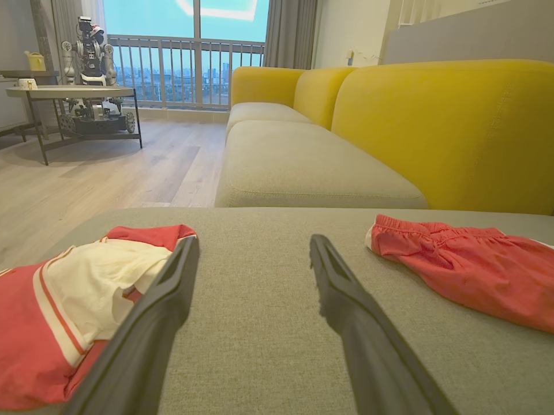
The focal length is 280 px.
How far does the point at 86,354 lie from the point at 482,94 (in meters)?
0.902

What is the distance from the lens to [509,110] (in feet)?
2.193

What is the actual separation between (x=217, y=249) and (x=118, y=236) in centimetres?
12.5

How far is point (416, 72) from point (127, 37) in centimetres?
378.0

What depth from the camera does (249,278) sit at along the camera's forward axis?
324mm

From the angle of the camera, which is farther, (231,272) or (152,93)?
(152,93)

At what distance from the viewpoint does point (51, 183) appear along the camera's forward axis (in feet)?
4.868

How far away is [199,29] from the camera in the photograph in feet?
11.620

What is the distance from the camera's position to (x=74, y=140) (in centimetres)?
199.8

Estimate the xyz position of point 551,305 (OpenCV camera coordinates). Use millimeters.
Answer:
(274, 98, 287)

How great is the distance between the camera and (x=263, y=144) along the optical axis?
3.405 feet

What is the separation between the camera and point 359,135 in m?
1.338

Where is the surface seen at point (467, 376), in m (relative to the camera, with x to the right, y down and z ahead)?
(0.163, 0.145, 0.242)

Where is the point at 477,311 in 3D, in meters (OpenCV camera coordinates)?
(0.214, 0.111, 0.308)

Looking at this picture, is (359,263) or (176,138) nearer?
(359,263)

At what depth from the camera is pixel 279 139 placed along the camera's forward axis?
1.101 m

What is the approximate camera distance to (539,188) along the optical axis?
74.6 cm

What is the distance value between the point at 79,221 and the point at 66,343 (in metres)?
1.168

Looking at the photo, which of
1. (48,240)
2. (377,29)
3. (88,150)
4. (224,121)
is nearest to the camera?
(48,240)

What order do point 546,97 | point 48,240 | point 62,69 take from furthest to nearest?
point 62,69, point 48,240, point 546,97

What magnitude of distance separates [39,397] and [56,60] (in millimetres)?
3716

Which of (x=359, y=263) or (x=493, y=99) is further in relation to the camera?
(x=493, y=99)

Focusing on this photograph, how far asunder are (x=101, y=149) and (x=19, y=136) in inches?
40.81
